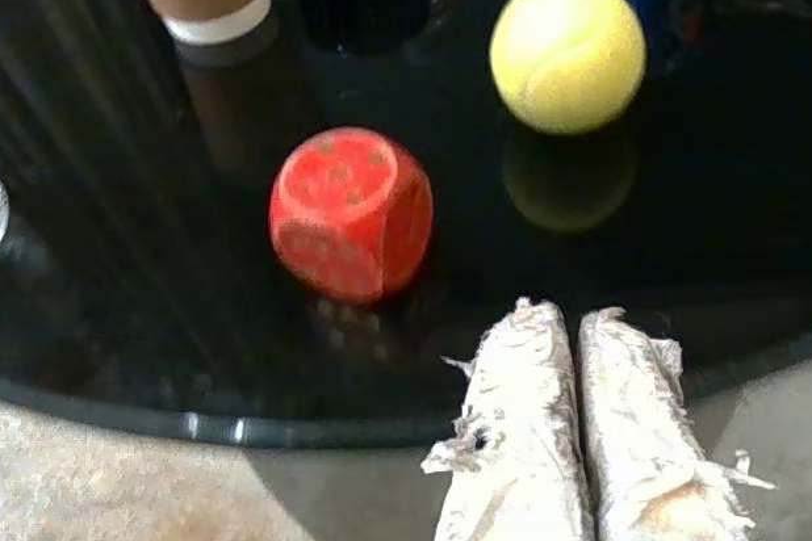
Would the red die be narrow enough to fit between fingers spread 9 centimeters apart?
yes
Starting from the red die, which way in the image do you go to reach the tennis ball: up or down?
up
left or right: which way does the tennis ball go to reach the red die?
left
